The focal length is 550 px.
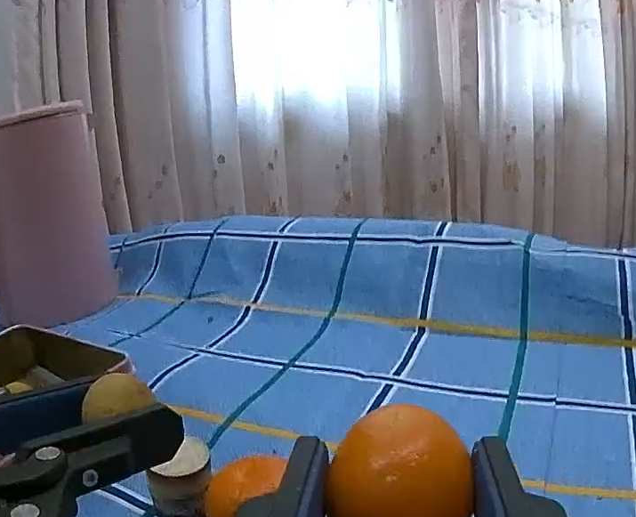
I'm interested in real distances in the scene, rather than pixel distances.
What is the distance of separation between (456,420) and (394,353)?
0.304 ft

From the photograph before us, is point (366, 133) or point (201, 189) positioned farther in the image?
point (366, 133)

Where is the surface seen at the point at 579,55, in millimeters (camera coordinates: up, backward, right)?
(799, -1808, 961)

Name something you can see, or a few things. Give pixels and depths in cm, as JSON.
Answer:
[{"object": "short cork-topped jar", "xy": [181, 482], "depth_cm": 22.8}, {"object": "matte pink jug", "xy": [20, 215], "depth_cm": 47.7}, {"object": "round orange", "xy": [400, 497], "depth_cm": 9.9}]

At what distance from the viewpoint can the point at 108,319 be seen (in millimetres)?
498

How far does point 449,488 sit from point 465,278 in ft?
1.067

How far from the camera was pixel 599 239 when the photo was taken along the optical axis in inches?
77.75

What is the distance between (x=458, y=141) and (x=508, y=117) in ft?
0.793

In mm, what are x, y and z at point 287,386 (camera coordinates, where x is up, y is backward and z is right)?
(-82, -346, -20)

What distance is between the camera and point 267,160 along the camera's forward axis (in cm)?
129.2

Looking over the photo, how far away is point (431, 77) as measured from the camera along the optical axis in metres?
1.403

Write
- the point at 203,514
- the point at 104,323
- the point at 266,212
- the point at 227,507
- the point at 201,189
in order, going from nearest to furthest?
1. the point at 227,507
2. the point at 203,514
3. the point at 104,323
4. the point at 201,189
5. the point at 266,212

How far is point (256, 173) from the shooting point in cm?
128.0

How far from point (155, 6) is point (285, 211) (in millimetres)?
597

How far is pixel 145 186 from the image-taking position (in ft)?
3.764

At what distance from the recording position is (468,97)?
1.516 m

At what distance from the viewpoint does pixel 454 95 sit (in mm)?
1483

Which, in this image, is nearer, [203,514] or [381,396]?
[203,514]
